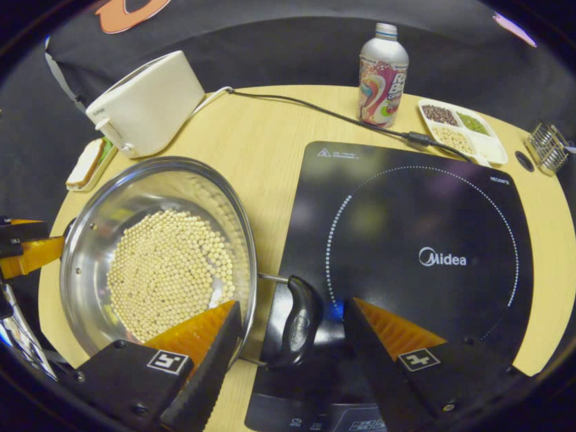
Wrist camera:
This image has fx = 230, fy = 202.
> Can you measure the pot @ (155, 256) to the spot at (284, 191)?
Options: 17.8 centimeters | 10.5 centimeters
17.8 centimeters
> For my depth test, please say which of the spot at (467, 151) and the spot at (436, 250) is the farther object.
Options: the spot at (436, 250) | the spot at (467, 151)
the spot at (467, 151)
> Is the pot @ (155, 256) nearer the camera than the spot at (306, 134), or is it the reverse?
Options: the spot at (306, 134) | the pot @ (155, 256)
the pot @ (155, 256)
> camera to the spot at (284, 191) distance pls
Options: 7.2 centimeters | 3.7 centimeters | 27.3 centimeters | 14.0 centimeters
27.3 centimeters
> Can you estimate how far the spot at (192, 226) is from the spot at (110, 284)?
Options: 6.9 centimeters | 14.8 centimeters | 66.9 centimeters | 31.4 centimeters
14.8 centimeters
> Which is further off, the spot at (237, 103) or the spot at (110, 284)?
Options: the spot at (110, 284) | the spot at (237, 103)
the spot at (237, 103)
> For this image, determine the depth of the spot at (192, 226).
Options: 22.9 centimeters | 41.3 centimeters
22.9 centimeters
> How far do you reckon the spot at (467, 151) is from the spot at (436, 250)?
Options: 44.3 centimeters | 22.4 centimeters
22.4 centimeters
